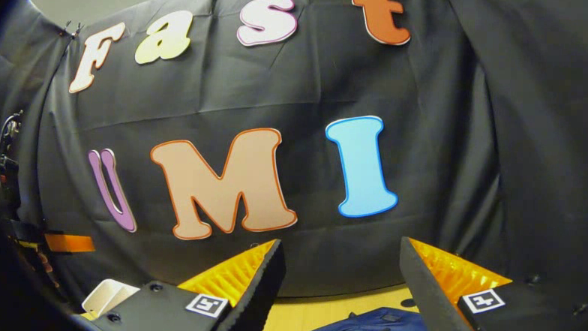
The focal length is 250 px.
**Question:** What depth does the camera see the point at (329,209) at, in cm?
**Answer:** 62.4 cm

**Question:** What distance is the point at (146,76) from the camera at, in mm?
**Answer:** 635 mm

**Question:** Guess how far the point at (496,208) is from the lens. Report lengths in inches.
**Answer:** 20.9 in

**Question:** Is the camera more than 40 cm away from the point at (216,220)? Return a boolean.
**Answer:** True

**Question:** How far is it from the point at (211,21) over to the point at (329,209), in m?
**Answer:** 0.803 m

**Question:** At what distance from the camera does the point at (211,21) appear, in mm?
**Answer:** 677 mm

